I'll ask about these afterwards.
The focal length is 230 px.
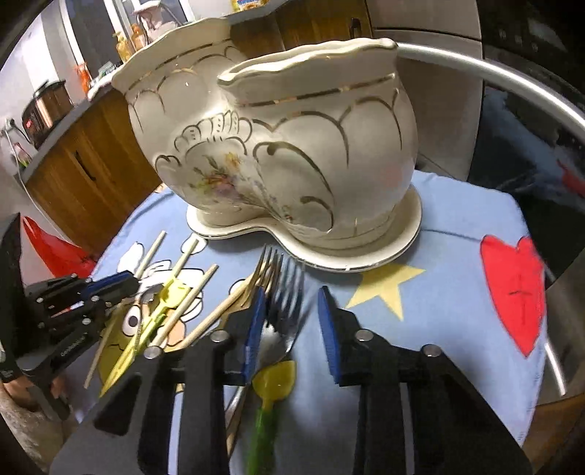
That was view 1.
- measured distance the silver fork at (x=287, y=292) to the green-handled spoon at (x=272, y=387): 5.9cm
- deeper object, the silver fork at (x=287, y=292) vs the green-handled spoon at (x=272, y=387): The silver fork
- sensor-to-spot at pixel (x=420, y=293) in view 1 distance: 11.1cm
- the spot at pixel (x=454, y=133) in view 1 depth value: 21.8cm
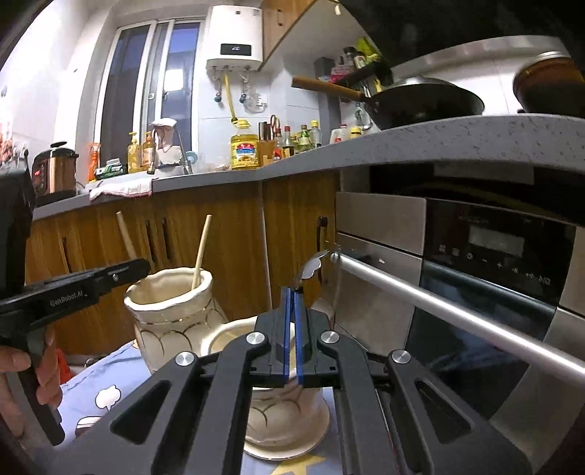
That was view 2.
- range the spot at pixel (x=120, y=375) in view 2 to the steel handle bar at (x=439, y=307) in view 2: 40.5cm
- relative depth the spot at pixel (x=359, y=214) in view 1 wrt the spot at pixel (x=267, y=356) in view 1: -2.1cm
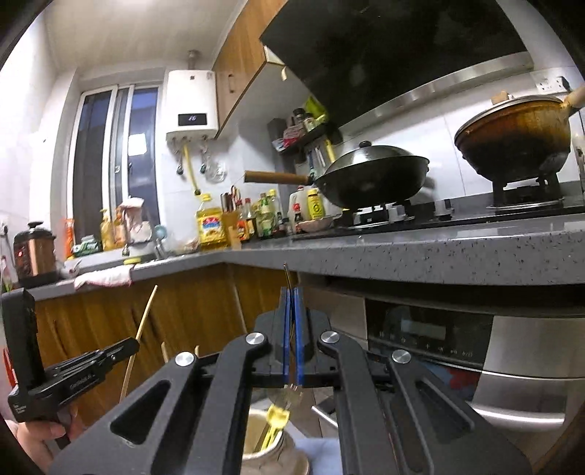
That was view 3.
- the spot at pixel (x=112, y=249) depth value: 104.5cm
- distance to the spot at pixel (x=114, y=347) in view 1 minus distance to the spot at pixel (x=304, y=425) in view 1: 5.1cm
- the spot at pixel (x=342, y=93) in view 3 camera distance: 73.8cm
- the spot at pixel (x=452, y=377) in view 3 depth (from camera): 18.2cm
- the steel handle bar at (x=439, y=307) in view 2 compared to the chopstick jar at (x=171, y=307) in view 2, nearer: The chopstick jar
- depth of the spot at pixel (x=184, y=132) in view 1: 9.4cm
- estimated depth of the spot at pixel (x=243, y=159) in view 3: 126.0cm
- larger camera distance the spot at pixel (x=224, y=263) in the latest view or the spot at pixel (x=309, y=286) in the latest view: The spot at pixel (x=224, y=263) in the latest view
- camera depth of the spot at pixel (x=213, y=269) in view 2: 81.6cm
